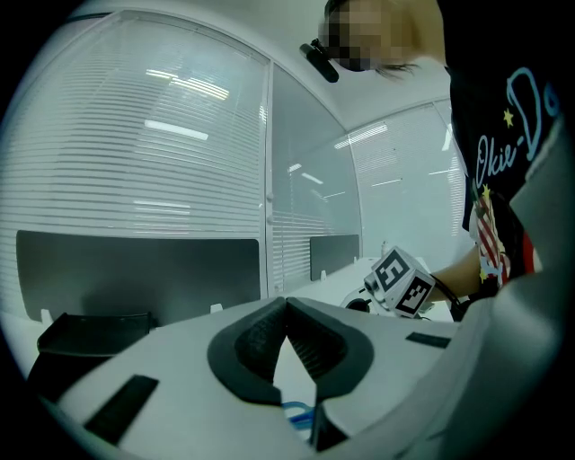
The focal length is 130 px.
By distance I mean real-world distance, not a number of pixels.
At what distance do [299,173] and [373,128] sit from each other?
1.48m

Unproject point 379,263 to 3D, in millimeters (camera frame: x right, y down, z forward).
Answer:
(165, 62, 204)

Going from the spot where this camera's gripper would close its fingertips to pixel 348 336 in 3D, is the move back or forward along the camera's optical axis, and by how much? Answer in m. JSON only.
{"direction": "back", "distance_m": 0.064}

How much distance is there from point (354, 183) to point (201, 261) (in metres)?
1.55

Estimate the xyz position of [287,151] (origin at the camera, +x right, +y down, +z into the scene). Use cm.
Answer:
(1.2, -40.7, 66.2)

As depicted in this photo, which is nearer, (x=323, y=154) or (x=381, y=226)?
(x=323, y=154)

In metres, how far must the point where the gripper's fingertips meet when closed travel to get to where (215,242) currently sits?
0.33

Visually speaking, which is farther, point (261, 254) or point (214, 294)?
point (261, 254)

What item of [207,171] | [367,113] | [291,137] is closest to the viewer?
[207,171]

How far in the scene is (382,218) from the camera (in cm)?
125.1

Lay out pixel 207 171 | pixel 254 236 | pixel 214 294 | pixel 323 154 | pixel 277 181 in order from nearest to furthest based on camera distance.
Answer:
pixel 214 294
pixel 207 171
pixel 254 236
pixel 277 181
pixel 323 154

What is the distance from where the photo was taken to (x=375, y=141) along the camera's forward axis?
125.9 cm

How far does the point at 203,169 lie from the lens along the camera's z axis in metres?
0.39

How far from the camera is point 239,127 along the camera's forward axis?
1.587 ft

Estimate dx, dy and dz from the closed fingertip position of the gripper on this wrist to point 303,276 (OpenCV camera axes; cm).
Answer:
(8.4, 18.9, 54.3)

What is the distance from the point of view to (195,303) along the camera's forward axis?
309mm

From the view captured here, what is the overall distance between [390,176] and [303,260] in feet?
4.46

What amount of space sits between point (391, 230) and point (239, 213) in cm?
144.3

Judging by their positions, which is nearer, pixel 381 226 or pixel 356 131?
pixel 381 226

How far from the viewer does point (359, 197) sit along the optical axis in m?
1.43

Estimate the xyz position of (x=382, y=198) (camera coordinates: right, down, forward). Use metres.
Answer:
(1.044, -0.321, 1.252)

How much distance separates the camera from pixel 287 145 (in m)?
0.67

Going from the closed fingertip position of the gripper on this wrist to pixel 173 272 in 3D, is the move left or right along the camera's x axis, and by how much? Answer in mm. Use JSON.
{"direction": "left", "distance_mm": 293}

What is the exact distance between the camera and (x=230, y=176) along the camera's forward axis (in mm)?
454

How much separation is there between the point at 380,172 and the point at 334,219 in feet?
3.11

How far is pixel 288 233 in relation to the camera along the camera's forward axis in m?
0.61

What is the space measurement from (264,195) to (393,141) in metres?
1.64
